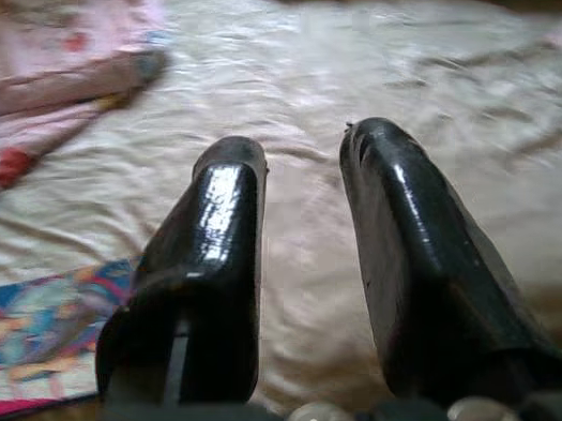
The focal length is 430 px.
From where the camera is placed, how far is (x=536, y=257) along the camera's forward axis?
1.755 feet

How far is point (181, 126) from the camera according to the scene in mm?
729

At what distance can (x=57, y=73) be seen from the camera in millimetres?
723

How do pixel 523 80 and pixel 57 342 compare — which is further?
pixel 523 80

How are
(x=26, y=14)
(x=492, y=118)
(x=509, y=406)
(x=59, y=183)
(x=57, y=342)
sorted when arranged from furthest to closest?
(x=26, y=14), (x=492, y=118), (x=59, y=183), (x=57, y=342), (x=509, y=406)

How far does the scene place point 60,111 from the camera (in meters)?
0.710

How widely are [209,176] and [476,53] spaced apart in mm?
1038

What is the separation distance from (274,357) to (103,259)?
0.240 metres

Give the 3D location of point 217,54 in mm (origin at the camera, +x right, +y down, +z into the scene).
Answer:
(-132, -328, 911)

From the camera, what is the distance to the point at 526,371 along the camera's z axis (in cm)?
6.6

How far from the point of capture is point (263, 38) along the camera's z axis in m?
0.966

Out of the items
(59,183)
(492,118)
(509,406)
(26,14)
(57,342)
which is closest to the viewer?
(509,406)

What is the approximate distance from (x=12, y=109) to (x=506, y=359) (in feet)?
2.601

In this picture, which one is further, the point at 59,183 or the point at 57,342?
the point at 59,183

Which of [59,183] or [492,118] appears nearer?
[59,183]

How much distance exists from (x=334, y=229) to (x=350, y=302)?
11.4 centimetres

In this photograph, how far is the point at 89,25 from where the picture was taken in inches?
36.37

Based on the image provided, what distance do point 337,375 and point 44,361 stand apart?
0.959 feet

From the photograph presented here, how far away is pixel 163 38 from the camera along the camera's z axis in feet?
2.867

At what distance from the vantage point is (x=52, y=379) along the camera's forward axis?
0.413m

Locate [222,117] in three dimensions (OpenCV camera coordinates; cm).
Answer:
(-10.2, -16.2, 75.4)

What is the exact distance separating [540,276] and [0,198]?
2.320 ft

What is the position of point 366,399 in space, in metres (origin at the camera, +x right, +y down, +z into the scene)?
(0.094, 0.207, 0.465)
